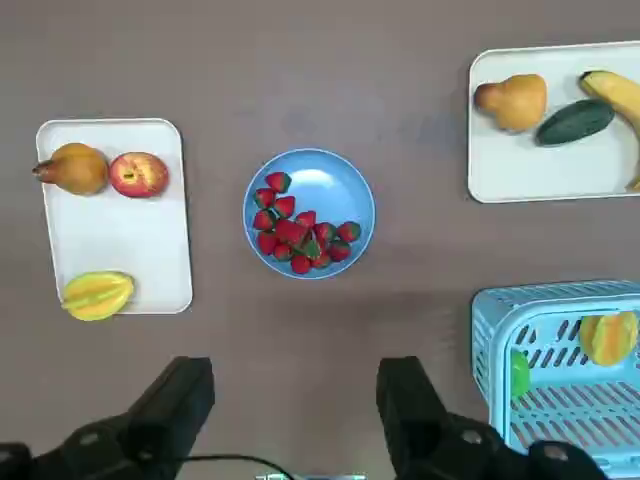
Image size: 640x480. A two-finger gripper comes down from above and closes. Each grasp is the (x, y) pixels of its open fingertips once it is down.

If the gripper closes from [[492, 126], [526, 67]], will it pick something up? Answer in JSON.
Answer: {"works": true}

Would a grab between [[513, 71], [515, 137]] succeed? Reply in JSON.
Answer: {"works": true}

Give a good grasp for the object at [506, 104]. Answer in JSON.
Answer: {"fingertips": [[498, 75], [516, 138]]}

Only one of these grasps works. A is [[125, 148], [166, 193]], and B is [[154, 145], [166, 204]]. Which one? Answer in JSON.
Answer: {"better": "A", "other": "slips"}

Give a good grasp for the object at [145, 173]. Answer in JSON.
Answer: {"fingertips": [[138, 145], [143, 204]]}

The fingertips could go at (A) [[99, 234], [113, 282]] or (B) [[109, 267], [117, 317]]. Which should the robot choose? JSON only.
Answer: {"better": "B", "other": "finger_hits_object"}

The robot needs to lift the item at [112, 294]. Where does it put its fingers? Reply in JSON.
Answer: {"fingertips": [[101, 320], [102, 265]]}

